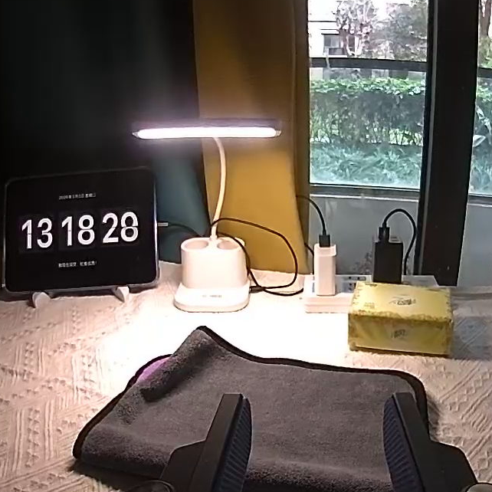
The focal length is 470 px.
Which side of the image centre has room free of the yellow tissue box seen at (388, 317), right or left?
Left
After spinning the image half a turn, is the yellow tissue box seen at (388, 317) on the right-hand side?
No
